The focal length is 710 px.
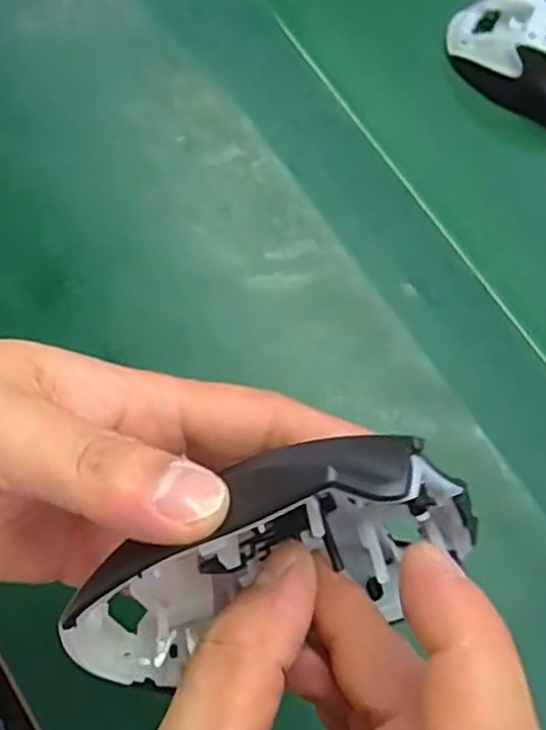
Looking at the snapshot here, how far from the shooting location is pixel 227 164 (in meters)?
0.391

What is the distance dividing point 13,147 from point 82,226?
62 mm

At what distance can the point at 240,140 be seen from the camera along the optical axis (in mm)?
396

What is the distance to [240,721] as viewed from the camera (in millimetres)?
167

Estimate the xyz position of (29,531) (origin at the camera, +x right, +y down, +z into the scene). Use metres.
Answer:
(-0.078, 0.053, 0.224)

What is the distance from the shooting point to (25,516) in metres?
0.220

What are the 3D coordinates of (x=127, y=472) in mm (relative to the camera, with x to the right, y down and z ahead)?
(-35, 26, 169)

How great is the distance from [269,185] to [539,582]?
0.242 m

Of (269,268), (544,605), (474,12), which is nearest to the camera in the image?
(544,605)

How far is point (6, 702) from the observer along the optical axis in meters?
0.387

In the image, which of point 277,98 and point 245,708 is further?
point 277,98

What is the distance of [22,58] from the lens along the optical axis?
407mm

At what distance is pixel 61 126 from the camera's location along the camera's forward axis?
1.309 ft

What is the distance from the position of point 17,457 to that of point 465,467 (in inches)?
9.18

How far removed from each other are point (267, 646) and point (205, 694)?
0.062 feet

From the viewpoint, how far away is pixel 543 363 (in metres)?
0.373

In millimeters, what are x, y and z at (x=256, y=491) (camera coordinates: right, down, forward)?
(-4, 31, 173)

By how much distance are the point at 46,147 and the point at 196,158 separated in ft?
0.279

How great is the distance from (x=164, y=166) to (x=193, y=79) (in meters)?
0.059

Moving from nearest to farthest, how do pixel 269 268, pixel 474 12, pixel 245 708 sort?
pixel 245 708 → pixel 269 268 → pixel 474 12

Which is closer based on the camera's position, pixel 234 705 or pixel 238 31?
pixel 234 705

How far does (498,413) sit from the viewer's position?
0.360m

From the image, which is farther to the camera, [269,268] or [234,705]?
[269,268]
